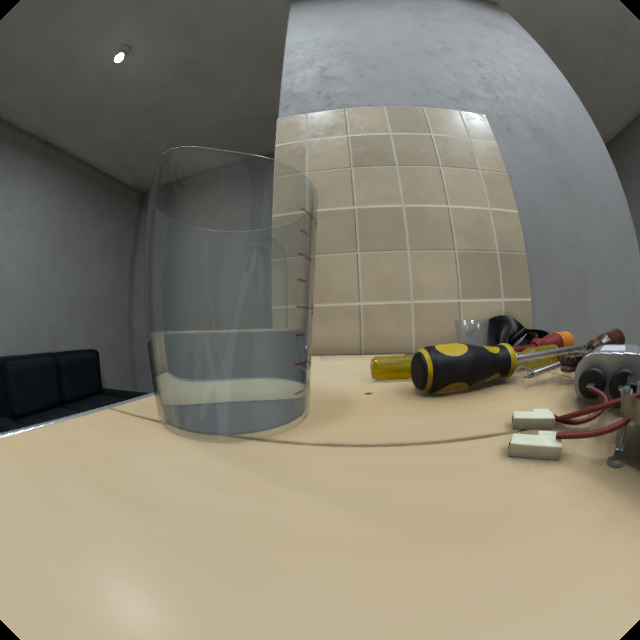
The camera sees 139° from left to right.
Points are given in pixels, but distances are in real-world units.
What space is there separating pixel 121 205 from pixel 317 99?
2854 millimetres

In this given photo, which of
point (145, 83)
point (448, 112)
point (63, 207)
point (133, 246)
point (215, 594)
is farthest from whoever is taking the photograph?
point (133, 246)

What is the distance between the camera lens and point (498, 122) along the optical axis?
17.66 inches

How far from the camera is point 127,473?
0.237 ft

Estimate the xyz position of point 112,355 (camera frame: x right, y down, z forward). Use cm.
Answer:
(-217.8, 37.3, 216.1)

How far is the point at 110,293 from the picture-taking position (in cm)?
215.8

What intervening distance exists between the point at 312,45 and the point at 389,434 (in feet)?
3.516

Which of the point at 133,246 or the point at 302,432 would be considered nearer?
the point at 302,432

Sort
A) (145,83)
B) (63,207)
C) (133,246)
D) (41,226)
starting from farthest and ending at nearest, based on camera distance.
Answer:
(133,246) → (63,207) → (41,226) → (145,83)

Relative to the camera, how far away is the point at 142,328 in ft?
7.929

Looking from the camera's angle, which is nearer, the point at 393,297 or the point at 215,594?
the point at 215,594

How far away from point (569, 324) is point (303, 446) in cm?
66.2

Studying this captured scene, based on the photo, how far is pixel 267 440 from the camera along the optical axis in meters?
0.122

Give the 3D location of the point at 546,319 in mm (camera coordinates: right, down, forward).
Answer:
(500, -1, 433)

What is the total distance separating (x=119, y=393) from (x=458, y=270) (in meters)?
2.423

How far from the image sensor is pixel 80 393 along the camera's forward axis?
1.379 meters

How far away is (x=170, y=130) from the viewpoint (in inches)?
62.59

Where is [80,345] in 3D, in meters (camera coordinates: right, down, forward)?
(-2.253, 0.240, 1.757)

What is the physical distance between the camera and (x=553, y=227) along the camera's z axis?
1.403 ft

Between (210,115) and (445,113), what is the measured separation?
1.943m

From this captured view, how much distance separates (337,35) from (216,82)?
121.7 centimetres

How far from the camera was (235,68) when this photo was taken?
1108 millimetres

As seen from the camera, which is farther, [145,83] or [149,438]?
[145,83]
